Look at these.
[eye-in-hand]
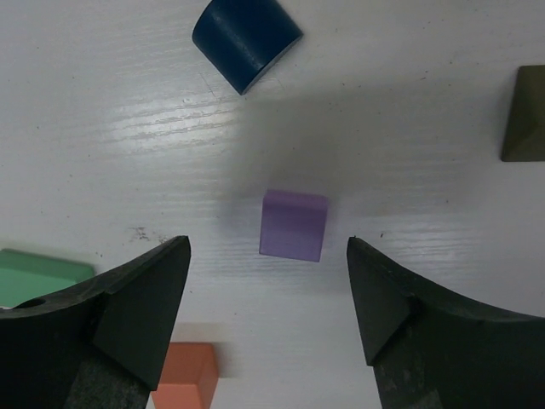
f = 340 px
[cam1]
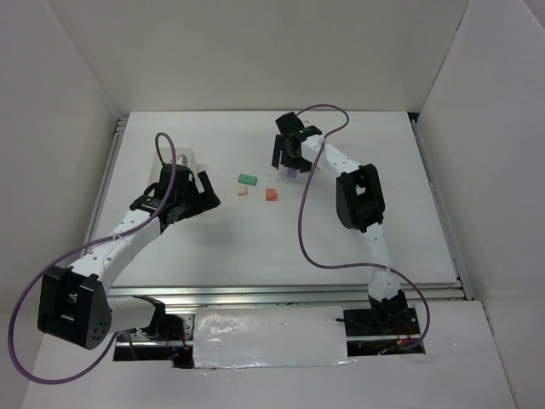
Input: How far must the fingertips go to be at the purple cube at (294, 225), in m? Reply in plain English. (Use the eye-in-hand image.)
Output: The gap from the gripper tips to the purple cube at (294, 225) is around 0.015 m.
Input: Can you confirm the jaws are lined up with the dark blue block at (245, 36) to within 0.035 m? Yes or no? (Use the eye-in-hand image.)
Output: No
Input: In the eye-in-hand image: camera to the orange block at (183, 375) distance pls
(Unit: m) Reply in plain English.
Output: Looking through the camera, the orange block at (183, 375) is about 0.185 m away.
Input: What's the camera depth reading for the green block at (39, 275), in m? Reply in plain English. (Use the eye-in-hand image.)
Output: The camera is separated from the green block at (39, 275) by 0.182 m.
